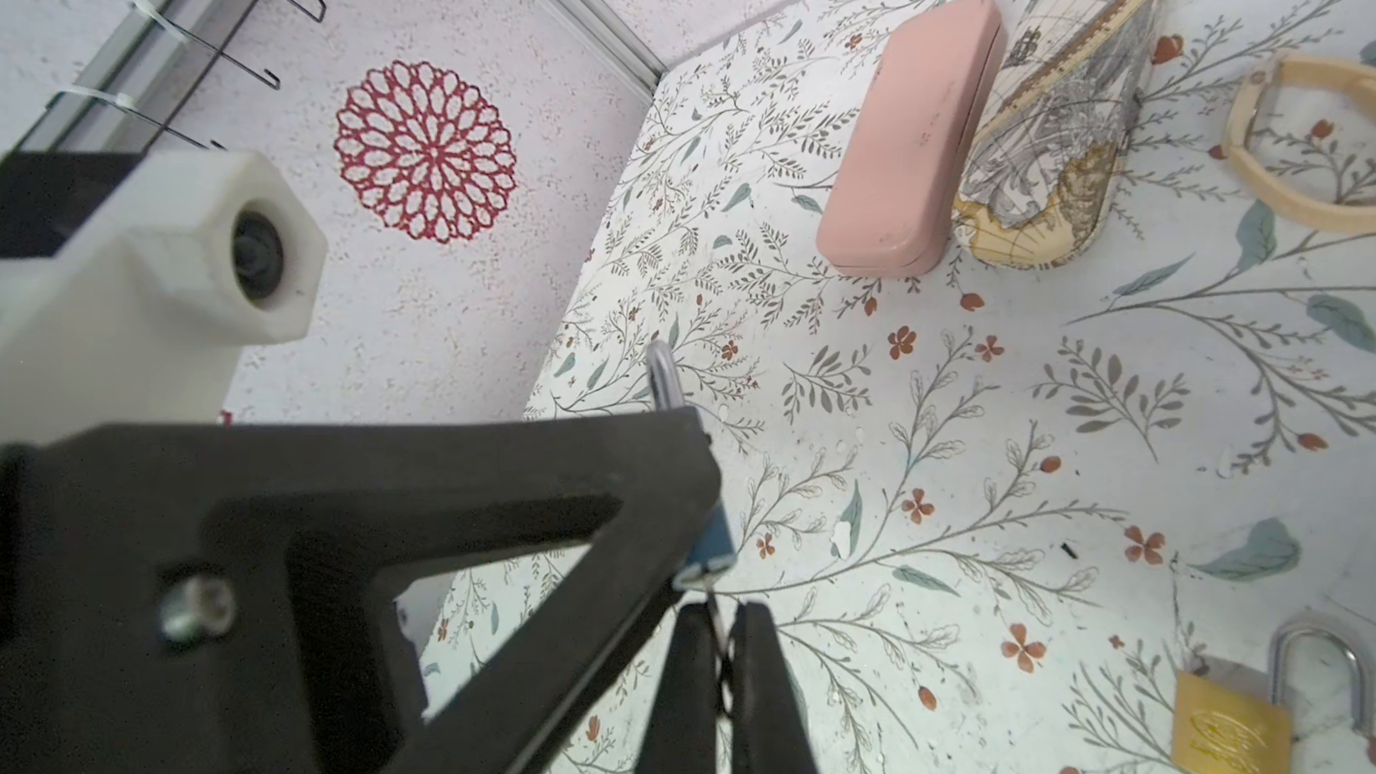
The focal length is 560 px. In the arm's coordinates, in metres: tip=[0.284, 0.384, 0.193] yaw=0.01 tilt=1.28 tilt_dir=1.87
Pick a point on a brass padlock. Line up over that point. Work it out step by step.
Brass padlock: at (1230, 732)
Going straight down, the gripper lands at: (720, 637)
Error right in the image ~ 0.043 m
Error up in the image ~ -0.006 m
Image right, in the arm's axes = (cos(yaw), sin(yaw)) = (cos(0.01), sin(0.01)) = (1.000, 0.010)
Image up, in the arm's axes = (-sin(yaw), cos(yaw)) = (-0.010, 1.000)
Move = error right * image right + error up * image up = 0.043 * (1.000, 0.010) + (-0.006) * (-0.010, 1.000) = (0.043, -0.006) m
New position = tip + move = (0.284, 0.384) + (0.043, -0.006) = (0.327, 0.378) m
Length of the move = sqrt(0.043**2 + (-0.006)**2) = 0.043 m
Already lined up (within 0.02 m)? 0.043 >= 0.02, so no
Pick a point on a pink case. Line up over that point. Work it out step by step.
Pink case: at (885, 219)
Going straight down, the gripper lands at: (720, 637)
Error right in the image ~ -0.002 m
Error up in the image ~ 0.204 m
Image right, in the arm's axes = (cos(yaw), sin(yaw)) = (cos(0.01), sin(0.01)) = (1.000, 0.010)
Image up, in the arm's axes = (-sin(yaw), cos(yaw)) = (-0.010, 1.000)
Move = error right * image right + error up * image up = -0.002 * (1.000, 0.010) + 0.204 * (-0.010, 1.000) = (-0.004, 0.204) m
New position = tip + move = (0.284, 0.384) + (-0.004, 0.204) = (0.280, 0.588) m
Length of the move = sqrt((-0.004)**2 + 0.204**2) = 0.204 m
Already lined up (within 0.02 m)? 0.204 >= 0.02, so no
